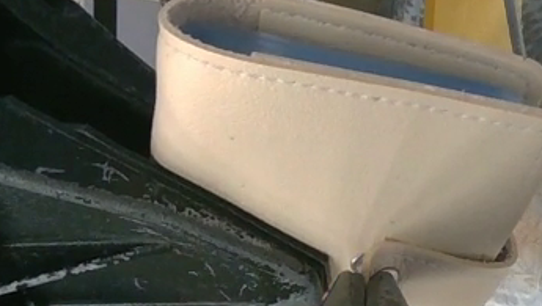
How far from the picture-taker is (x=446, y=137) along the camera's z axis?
4.72 inches

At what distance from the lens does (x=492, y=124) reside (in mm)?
117

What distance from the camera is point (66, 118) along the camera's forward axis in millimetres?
155

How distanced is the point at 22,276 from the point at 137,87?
47 mm

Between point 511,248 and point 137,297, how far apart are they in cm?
8.5

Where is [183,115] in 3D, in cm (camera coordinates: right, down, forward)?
(-1.6, -0.7, 13.1)

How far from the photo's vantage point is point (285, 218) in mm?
143

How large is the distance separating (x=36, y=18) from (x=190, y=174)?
0.151 ft

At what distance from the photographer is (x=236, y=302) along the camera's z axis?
15.6cm

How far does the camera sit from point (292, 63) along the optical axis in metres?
0.12

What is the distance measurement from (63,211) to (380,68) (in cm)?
7.0

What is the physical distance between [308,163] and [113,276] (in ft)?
0.18

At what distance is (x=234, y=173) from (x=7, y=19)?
2.19 inches

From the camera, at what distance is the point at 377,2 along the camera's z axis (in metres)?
0.28

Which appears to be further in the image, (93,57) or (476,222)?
(93,57)

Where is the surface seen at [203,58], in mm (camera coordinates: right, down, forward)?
(-11, -16, 121)

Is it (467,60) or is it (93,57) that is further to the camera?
(93,57)

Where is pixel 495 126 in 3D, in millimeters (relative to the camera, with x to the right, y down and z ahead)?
(40, -5, 118)

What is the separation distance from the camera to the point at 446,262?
0.14 meters

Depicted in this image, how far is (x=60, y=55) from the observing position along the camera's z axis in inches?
5.88
